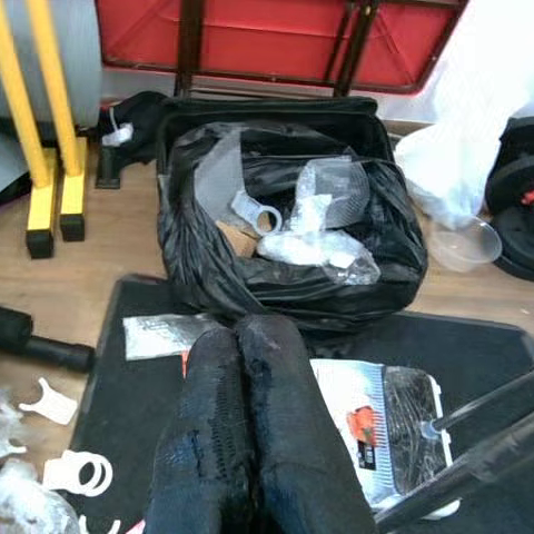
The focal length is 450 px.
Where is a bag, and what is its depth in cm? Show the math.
Position in the image: (287, 134)
Endpoints: (159, 219), (414, 215)
Apparent span = √((414 − 159)² + (219 − 215)²) = 255 px
Actual span ≈ 46.0 cm
Distance from the camera = focal length × actual span ÷ apparent span = 450 × 46.0 ÷ 255 = 81.2 cm
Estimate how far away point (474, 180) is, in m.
1.07
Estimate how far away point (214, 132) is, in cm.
84.8
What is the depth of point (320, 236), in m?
0.82
